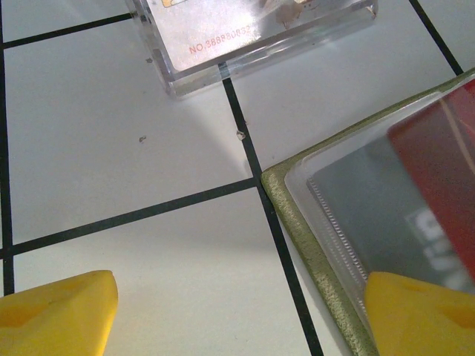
<question>How does the arm need to move the fingertips, in the gripper frame, to reach the red card seen at (445, 170)?</question>
<answer>Right 2.9 inches, then up 1.1 inches, then forward 1.1 inches</answer>
